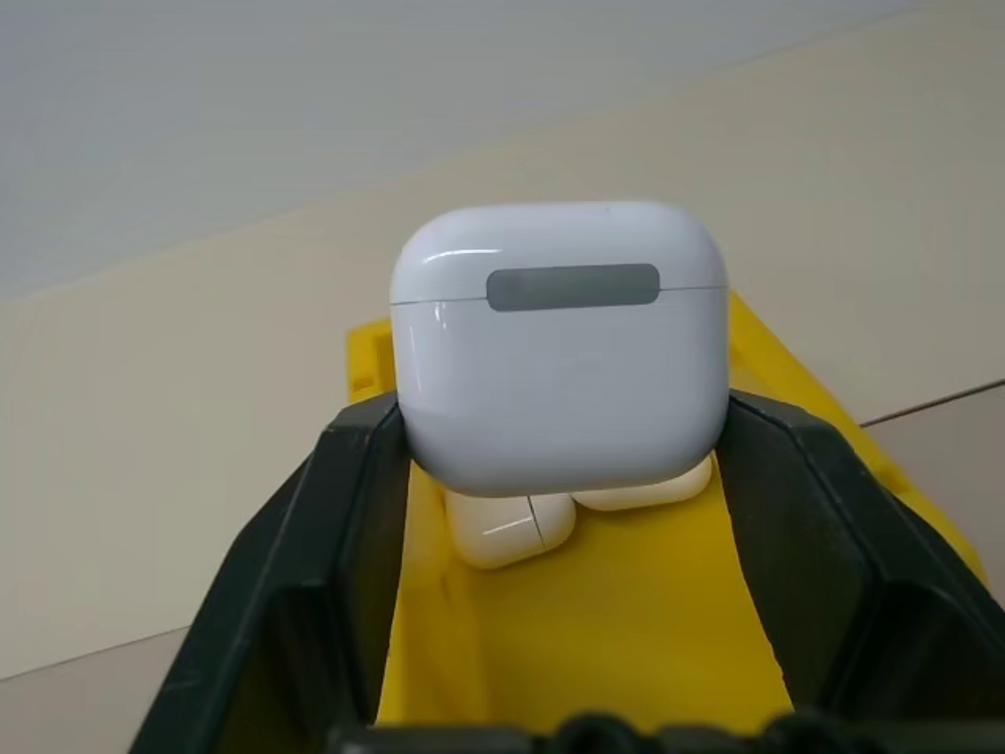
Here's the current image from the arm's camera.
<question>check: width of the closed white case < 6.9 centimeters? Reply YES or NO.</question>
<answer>YES</answer>
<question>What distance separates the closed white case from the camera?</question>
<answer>8.6 centimeters</answer>
